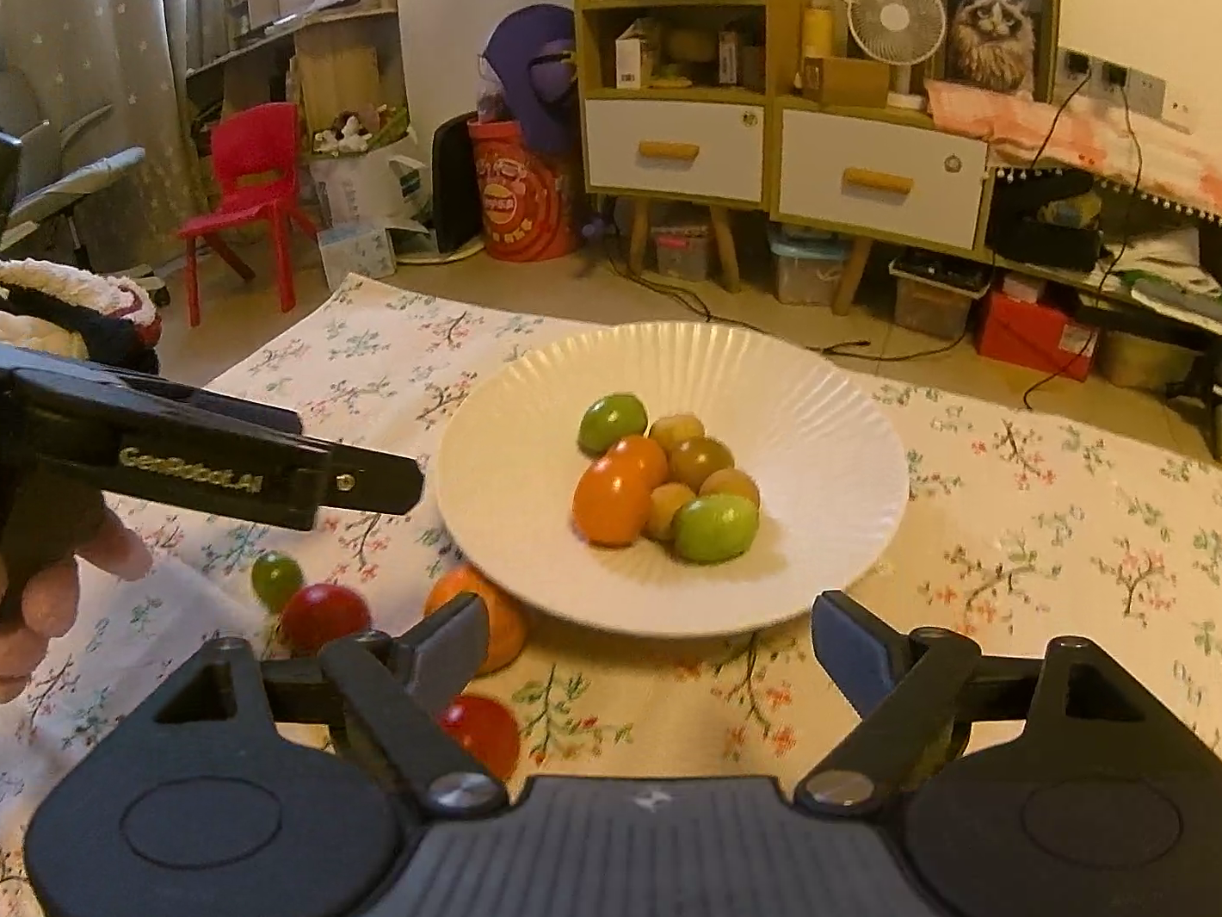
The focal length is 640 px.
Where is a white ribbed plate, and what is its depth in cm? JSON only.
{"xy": [824, 452], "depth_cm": 30.1}
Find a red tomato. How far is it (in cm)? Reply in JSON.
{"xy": [317, 615], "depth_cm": 22.6}
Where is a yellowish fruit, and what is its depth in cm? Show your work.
Position in the image: (738, 483)
Endpoints: (706, 479), (759, 491)
Size in pixels = sqrt((759 - 706)^2 + (491 - 479)^2) = 54 px
Actual size ≈ 2.4 cm
Depth = focal length * actual size / size in pixels = 640 * 2.4 / 54 = 28.4 cm
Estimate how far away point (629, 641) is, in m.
0.248
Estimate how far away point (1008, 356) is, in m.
1.041
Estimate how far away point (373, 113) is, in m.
1.420
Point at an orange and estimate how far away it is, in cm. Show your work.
Position in the image: (609, 494)
Endpoints: (607, 545), (616, 458)
Size in pixels = sqrt((616 - 607)^2 + (545 - 458)^2) = 87 px
Actual size ≈ 3.6 cm
Depth = focal length * actual size / size in pixels = 640 * 3.6 / 87 = 26.5 cm
